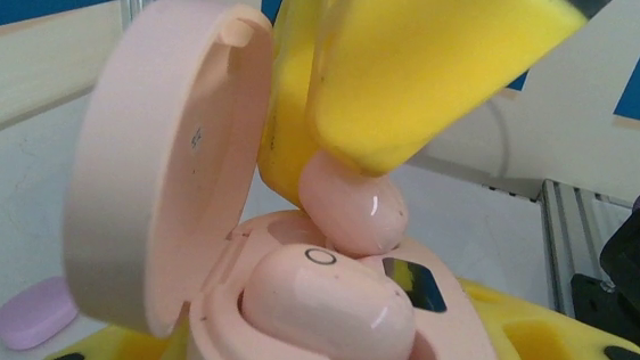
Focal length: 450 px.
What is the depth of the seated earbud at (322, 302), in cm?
5.7
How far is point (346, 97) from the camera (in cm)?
6.4
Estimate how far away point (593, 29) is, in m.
0.58
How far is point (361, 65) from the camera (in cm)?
6.3
